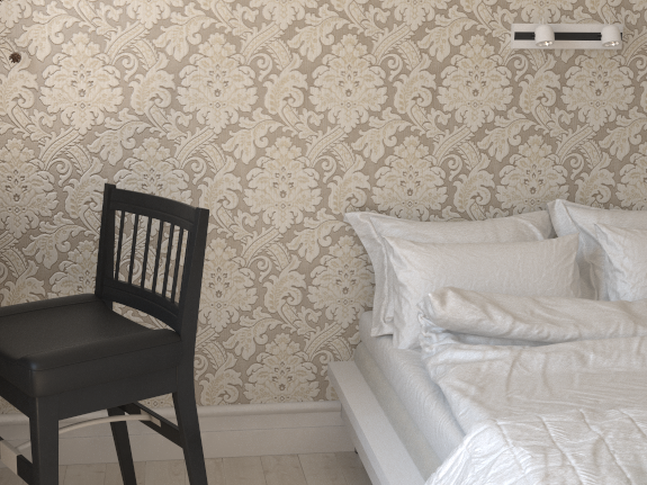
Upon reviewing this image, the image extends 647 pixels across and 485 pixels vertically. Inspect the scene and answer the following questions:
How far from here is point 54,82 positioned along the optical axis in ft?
8.75

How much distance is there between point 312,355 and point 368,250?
0.36 metres

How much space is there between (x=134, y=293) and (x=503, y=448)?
1.04 m

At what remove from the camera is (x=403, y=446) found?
2.37 metres

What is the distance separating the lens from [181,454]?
2928 millimetres

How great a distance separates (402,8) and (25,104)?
1.08m

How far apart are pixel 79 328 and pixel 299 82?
96 cm

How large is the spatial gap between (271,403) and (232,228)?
538 mm

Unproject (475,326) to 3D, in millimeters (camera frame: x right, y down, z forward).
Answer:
(363, 201, 2409)

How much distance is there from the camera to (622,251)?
8.91 feet

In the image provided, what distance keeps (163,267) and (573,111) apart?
4.18ft

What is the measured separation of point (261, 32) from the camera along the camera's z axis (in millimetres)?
2728

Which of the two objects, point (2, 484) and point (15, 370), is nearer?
point (15, 370)

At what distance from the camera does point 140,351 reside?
2.11 metres

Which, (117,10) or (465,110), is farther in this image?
(465,110)

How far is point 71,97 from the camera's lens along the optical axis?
2.68 metres

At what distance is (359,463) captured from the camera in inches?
116

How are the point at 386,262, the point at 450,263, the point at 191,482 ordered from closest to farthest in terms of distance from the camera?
1. the point at 191,482
2. the point at 450,263
3. the point at 386,262

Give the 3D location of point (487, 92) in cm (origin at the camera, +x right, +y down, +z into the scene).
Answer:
(47, -43, 287)

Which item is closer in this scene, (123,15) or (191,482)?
(191,482)

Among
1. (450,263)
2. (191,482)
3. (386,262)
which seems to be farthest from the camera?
(386,262)

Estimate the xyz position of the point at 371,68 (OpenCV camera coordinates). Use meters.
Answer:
(0.14, -0.49, 2.80)

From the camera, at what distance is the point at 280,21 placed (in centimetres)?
273
